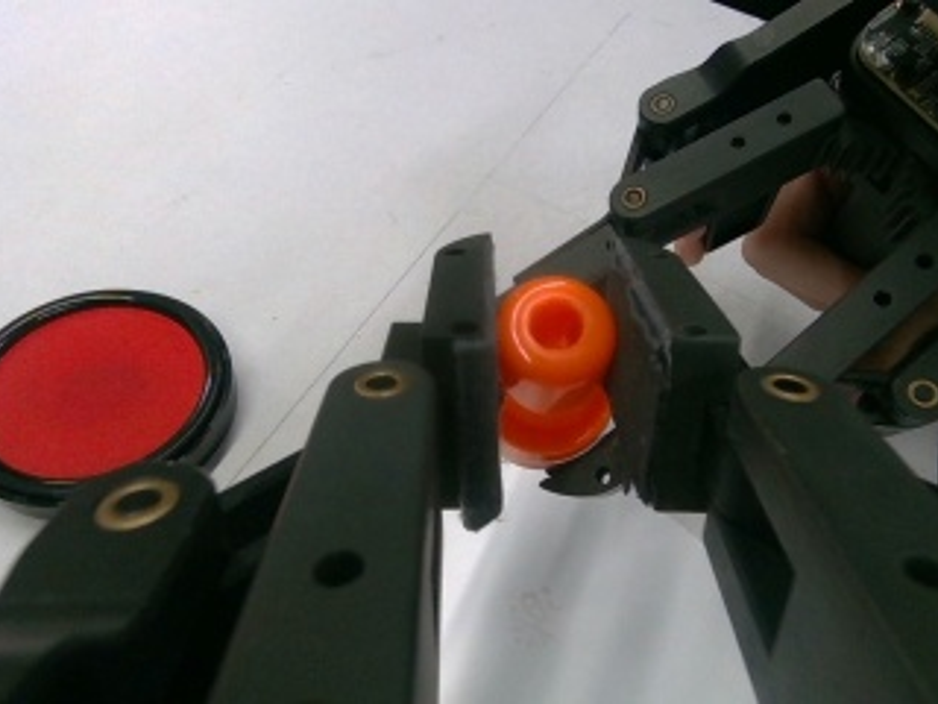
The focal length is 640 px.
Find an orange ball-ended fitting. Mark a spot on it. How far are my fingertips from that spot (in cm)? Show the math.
Where the fingertips would meet: pixel (535, 324), depth ≈ 10.8 cm
Orange ball-ended fitting: pixel (555, 321), depth ≈ 10.4 cm
Ahead = object depth - fingertip depth = 10.4 - 10.8 = -0.4 cm
Right of the fingertips ≈ 0.3 cm
Down from the fingertips ≈ 0.0 cm
Distance = √(ahead² + right² + down²) = √((-0.4)² + 0.3² + 0.0²) = 0.5 cm
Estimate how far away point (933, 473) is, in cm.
22.2
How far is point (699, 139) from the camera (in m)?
0.13
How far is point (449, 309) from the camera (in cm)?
8.9
